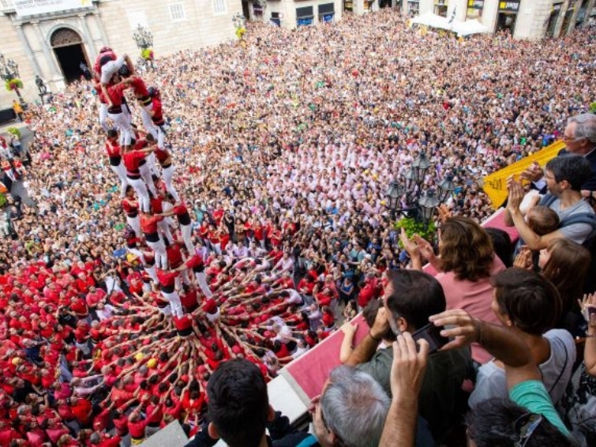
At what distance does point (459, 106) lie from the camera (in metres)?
20.3

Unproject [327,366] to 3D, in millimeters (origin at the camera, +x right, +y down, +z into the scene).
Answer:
(372, 1801, 5167)

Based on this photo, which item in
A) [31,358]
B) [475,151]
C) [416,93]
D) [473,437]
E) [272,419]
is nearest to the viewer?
[473,437]

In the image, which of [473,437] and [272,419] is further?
[272,419]

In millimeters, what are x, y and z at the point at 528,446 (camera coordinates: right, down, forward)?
(1038, 1004, 1814)

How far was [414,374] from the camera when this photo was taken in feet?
7.32

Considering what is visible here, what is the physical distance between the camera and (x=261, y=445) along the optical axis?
2.96 m

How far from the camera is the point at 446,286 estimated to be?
3.77m

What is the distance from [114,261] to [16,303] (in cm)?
292

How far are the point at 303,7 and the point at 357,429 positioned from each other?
48745 millimetres

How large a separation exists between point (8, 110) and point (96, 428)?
33.1 meters

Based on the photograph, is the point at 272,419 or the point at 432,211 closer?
the point at 272,419

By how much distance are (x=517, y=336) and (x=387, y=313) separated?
883 millimetres

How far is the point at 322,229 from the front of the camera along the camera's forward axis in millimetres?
13373

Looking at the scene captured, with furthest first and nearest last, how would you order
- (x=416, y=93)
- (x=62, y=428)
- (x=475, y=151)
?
1. (x=416, y=93)
2. (x=475, y=151)
3. (x=62, y=428)

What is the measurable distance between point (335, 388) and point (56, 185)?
20.7 metres

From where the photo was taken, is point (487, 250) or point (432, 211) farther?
point (432, 211)

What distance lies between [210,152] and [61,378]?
41.8 ft

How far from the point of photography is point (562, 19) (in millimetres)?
33819

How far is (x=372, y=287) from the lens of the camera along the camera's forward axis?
32.4ft

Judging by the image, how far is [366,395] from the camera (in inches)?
96.2

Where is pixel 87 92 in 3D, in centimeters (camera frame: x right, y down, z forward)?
(-1491, -931, 2944)

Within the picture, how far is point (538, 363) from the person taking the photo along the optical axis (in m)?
2.88
